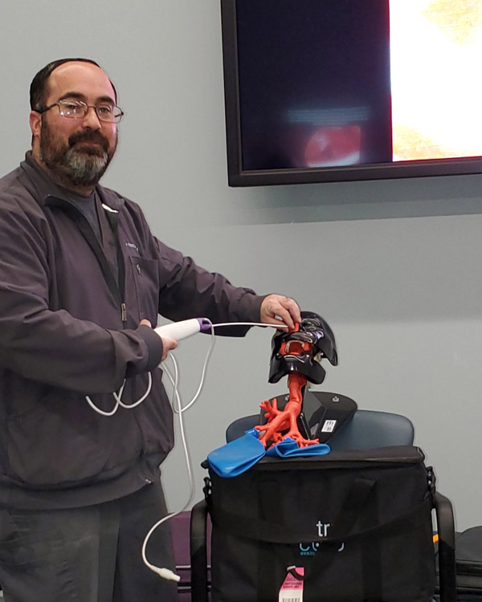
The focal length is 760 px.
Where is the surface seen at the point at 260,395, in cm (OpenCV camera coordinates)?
(7, 32, 254)

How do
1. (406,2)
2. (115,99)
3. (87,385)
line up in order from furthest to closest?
(406,2)
(115,99)
(87,385)

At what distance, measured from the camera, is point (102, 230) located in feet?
5.46

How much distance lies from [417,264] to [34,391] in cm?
138

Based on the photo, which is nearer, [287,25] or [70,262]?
[70,262]

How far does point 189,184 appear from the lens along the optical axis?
2498mm

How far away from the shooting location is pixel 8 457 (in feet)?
4.89

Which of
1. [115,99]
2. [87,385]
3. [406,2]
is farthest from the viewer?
[406,2]

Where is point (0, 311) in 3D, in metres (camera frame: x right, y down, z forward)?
(-0.44, 0.02, 1.38)

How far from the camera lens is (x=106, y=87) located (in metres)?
1.66

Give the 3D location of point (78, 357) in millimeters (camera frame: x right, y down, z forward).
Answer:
(-297, 103, 1381)

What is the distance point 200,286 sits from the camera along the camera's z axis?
1875 millimetres

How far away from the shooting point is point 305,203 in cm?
245

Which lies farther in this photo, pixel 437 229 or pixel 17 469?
pixel 437 229

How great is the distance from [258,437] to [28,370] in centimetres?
46

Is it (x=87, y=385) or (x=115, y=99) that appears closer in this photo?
(x=87, y=385)

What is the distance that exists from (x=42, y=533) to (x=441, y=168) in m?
1.51

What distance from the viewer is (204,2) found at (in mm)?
2410

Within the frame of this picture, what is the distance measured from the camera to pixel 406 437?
1821 millimetres

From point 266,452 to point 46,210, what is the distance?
661 mm

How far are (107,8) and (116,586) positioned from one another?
177cm

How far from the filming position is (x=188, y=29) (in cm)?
243

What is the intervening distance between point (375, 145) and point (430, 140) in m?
0.17
